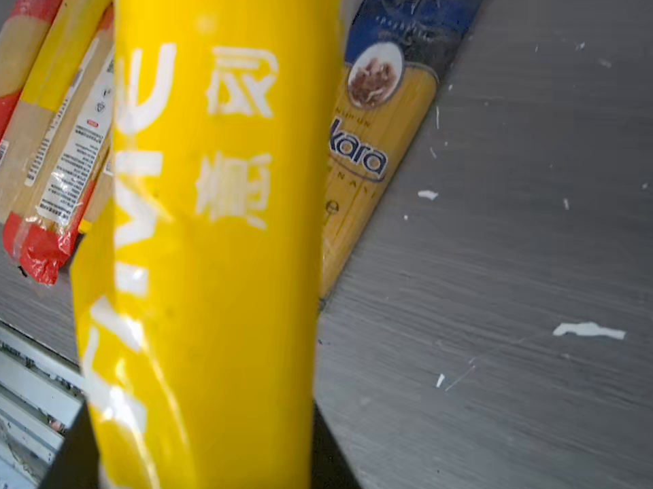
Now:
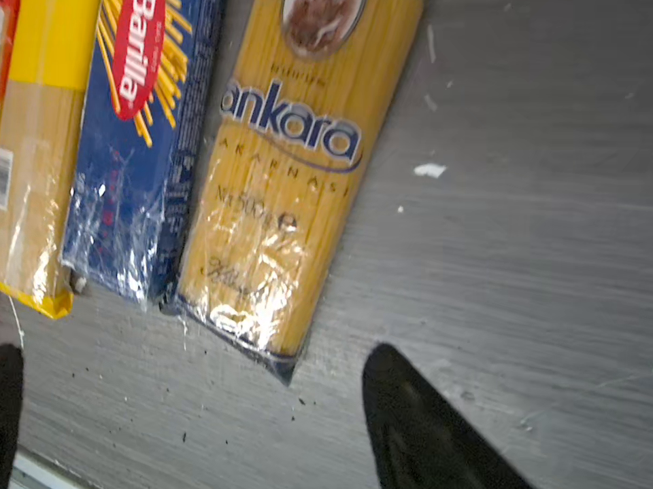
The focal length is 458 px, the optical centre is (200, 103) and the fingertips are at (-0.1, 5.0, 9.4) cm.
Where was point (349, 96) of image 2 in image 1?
[383, 135]
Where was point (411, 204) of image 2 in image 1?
[413, 214]
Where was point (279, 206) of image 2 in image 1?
[328, 195]
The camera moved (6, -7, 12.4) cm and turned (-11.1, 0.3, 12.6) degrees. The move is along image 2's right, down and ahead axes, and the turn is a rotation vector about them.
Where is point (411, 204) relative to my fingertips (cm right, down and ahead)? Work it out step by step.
Match in image 1: (413, 214)
Lens distortion: small
With the camera's turn undone = (413, 214) rotated by (11.1, -0.3, -12.6) degrees = (415, 76)
Parallax in y = 76 - 204 = -128 px
Pixels from centre = 76 - 103 = -27 px
Depth = (focal length × move down - pixels from centre × move ahead) / parallax = (458 × (-7) - (-27) × 12.4) / (-128) = (-3206 - (-334.8)) / (-128) = -2871.2 / (-128) = 22.4 cm
Right of the camera ≈ 10.4 cm
Down from the camera ≈ 4.7 cm
Offset = (right, down, depth) - fingertips = (10.4, 4.7, 22.4) - (-0.1, 5.0, 9.4) = (10.5, -0.3, 13.0) cm
Between the fingers? no
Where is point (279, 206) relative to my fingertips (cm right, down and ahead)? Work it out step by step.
Match in image 1: (328, 195)
Lens distortion: small
With the camera's turn undone = (328, 195) rotated by (11.1, -0.3, -12.6) degrees = (331, 76)
Parallax in y = 76 - 206 = -130 px
Pixels from centre = 76 - 103 = -27 px
Depth = (focal length × move down - pixels from centre × move ahead) / parallax = (458 × (-7) - (-27) × 12.4) / (-130) = (-3206 - (-334.8)) / (-130) = -2871.2 / (-130) = 22.1 cm
Right of the camera ≈ 3.8 cm
Down from the camera ≈ 4.7 cm
Offset = (right, down, depth) - fingertips = (3.8, 4.7, 22.1) - (-0.1, 5.0, 9.4) = (3.9, -0.3, 12.7) cm
Between the fingers? no
